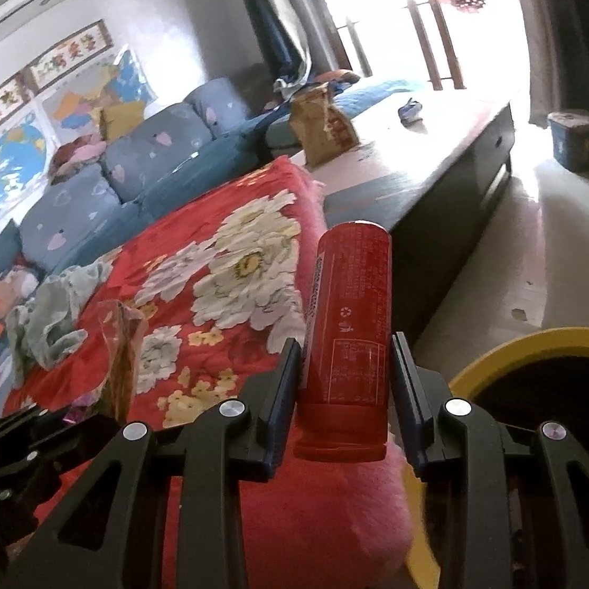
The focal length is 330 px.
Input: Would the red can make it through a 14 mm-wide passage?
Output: No.
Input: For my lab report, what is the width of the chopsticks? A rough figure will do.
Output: No chopsticks in view.
